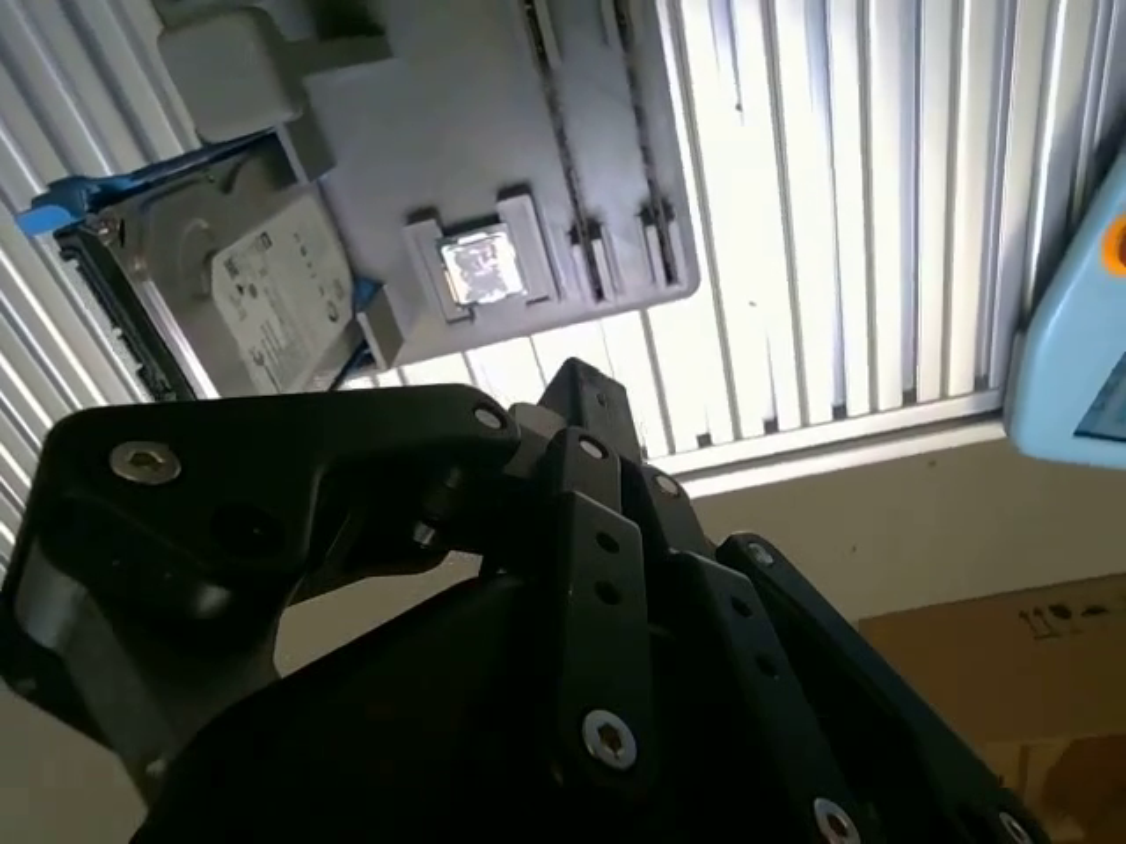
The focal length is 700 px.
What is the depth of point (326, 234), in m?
0.329
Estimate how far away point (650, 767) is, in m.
0.062
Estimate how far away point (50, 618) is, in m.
0.069
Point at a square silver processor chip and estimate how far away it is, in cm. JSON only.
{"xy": [482, 271], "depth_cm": 34.4}
